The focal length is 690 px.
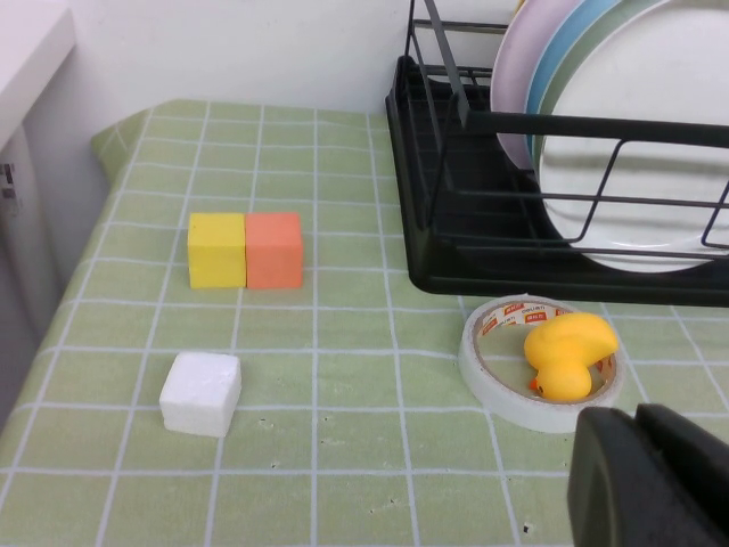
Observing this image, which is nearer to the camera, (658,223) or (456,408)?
(456,408)

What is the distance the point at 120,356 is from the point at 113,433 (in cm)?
5.8

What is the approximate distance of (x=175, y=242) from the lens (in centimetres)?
50.4

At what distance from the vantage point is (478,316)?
1.471 feet

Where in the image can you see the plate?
(649,115)

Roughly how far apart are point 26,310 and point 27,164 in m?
0.161

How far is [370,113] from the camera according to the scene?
2.291 feet

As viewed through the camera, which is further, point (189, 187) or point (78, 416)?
point (189, 187)

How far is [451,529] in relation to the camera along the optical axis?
0.342m

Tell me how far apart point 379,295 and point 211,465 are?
0.562 ft

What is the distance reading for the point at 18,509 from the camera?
33.2cm

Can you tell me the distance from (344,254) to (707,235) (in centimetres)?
25.7

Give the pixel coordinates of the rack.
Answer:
[456, 227]

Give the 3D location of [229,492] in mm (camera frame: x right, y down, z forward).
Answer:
(-66, 106, 348)

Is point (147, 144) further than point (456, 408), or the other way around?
point (147, 144)

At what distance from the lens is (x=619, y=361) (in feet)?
1.367

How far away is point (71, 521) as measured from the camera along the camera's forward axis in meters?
0.330

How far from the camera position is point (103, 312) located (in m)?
0.441

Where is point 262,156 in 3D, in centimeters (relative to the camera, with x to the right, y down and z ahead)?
(-8.7, -11.2, 61.0)
